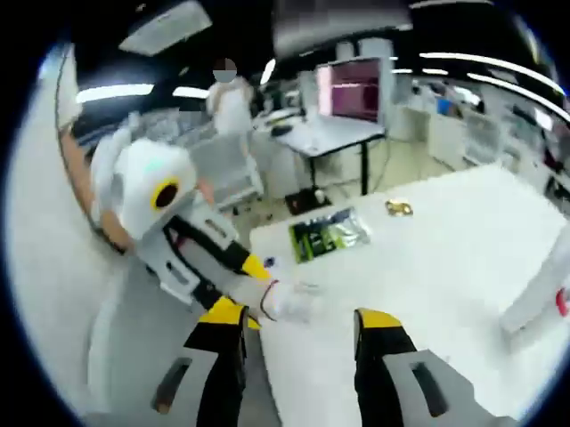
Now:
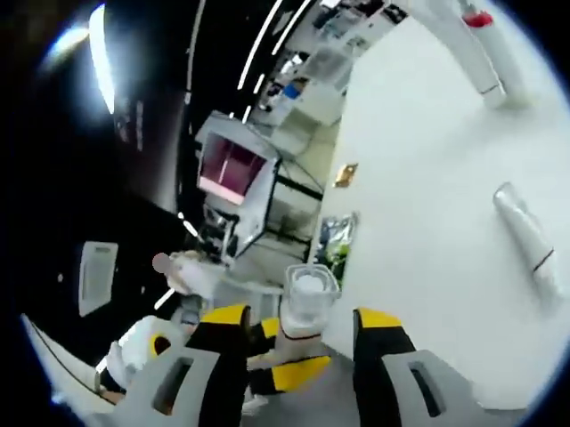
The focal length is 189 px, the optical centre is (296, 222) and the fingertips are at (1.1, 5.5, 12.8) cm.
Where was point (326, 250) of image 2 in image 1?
[328, 226]
